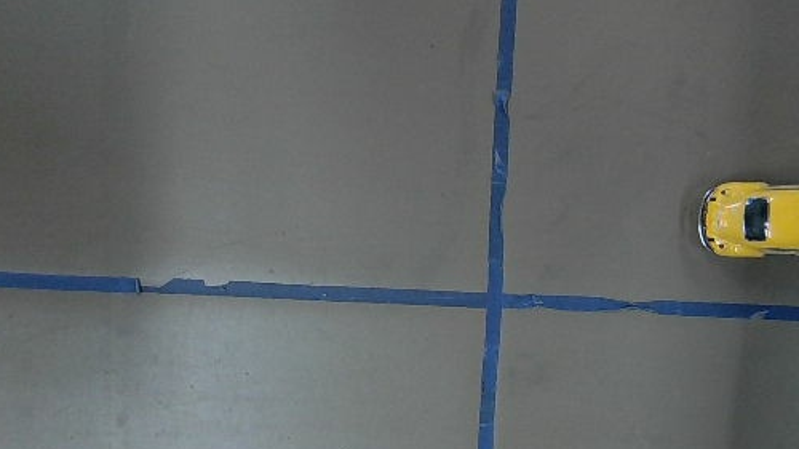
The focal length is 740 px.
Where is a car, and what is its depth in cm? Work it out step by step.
Position in the image: (748, 218)
Edge pixels: (795, 186), (795, 254)
Size in pixels = 254 - 186 = 68 px
True size ~ 4.2 cm
Depth = focal length * true size / size in pixels = 740 * 4.2 / 68 = 45.7 cm
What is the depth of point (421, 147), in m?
0.482
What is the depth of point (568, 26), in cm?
47.5
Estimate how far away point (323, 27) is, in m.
0.471
